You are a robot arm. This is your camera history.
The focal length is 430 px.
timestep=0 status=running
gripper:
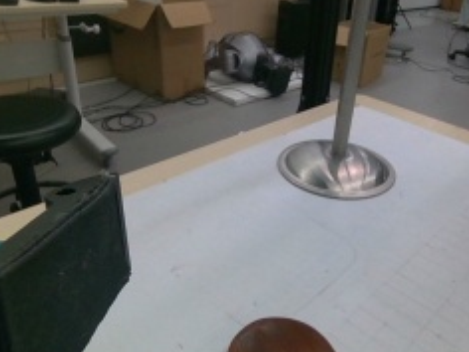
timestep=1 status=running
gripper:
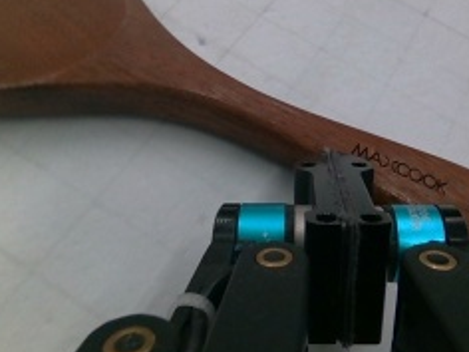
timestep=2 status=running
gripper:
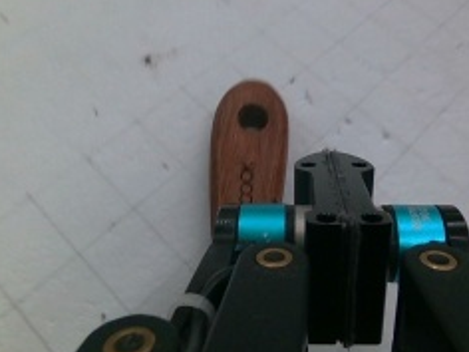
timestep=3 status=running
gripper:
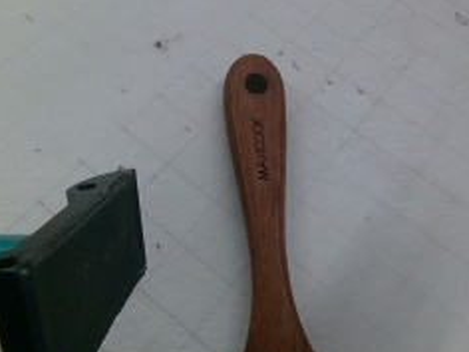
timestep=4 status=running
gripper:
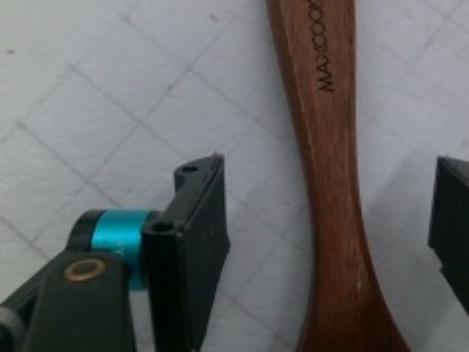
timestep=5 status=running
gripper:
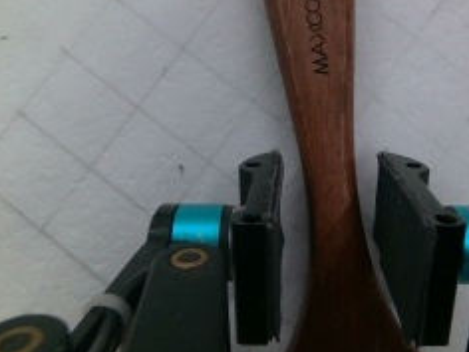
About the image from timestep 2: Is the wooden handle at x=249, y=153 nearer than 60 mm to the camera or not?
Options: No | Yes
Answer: No
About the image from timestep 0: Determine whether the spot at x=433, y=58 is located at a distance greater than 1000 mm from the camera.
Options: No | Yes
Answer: Yes
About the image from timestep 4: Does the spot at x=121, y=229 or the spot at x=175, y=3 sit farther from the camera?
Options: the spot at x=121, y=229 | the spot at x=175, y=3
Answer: the spot at x=175, y=3
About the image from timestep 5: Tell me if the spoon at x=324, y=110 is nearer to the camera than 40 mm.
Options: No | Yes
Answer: No
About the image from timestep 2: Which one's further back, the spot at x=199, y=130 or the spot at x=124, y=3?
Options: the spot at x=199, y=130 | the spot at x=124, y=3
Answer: the spot at x=124, y=3
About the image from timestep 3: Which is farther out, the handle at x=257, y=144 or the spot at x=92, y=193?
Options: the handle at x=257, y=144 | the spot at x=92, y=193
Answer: the handle at x=257, y=144
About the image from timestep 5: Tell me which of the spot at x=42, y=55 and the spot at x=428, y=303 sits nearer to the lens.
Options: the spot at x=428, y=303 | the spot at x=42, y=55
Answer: the spot at x=428, y=303
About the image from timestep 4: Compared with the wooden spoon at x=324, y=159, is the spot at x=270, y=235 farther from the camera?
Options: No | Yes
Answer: Yes
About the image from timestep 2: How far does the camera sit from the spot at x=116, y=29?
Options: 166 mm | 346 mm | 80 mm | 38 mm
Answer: 166 mm
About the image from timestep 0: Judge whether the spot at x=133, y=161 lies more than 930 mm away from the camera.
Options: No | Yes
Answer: Yes
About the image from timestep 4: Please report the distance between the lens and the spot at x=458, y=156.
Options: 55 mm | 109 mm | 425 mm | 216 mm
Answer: 109 mm
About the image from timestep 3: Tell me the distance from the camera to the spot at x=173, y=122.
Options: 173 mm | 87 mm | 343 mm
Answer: 173 mm
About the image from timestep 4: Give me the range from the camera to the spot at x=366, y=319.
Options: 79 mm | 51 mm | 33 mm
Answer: 79 mm
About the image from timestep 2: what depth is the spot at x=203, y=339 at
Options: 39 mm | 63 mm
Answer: 63 mm
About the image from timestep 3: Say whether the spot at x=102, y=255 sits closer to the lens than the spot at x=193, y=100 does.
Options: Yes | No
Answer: Yes
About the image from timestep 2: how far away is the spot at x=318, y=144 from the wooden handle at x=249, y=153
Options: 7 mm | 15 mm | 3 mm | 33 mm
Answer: 33 mm
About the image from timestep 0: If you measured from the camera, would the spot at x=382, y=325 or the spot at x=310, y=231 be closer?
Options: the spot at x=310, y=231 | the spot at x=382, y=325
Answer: the spot at x=382, y=325
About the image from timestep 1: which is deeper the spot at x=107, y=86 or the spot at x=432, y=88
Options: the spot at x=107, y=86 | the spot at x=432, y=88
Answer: the spot at x=432, y=88
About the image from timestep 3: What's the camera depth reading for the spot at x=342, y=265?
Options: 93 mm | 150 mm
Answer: 150 mm
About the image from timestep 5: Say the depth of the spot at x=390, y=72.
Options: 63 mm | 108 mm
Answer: 108 mm
